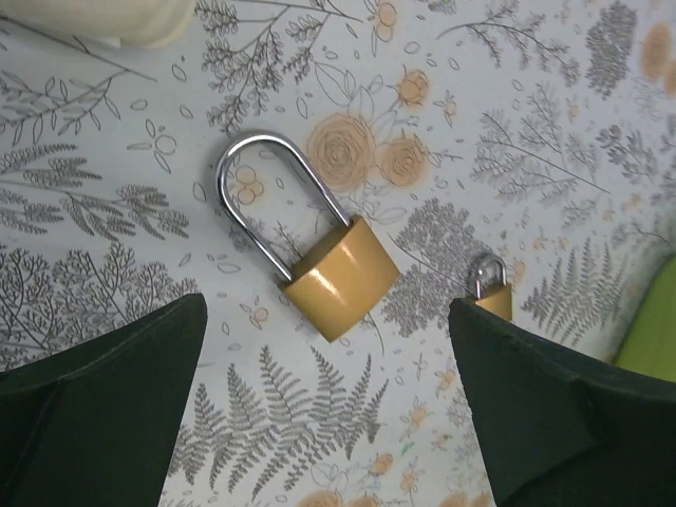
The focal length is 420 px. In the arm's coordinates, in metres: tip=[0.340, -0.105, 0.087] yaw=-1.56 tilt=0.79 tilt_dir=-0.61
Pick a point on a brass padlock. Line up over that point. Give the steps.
Brass padlock: pixel (339, 280)
Going straight down, the gripper lands at: (257, 261)
Error right in the image ≈ 0.036 m
Error up in the image ≈ -0.009 m
Image right, in the arm's axes = (cos(yaw), sin(yaw)) = (cos(-1.56), sin(-1.56)) = (0.011, -1.000)
Image up, in the arm's axes = (-sin(yaw), cos(yaw)) = (1.000, 0.011)
Move = error right × image right + error up × image up = 0.036 × (0.011, -1.000) + (-0.009) × (1.000, 0.011) = (-0.009, -0.036) m
New position = tip + move = (0.340, -0.105) + (-0.009, -0.036) = (0.331, -0.141) m
Length of the move = √((-0.009)² + (-0.036)²) = 0.037 m
Lined up to begin with (within 0.02 m)? 0.037 ≥ 0.02, so no
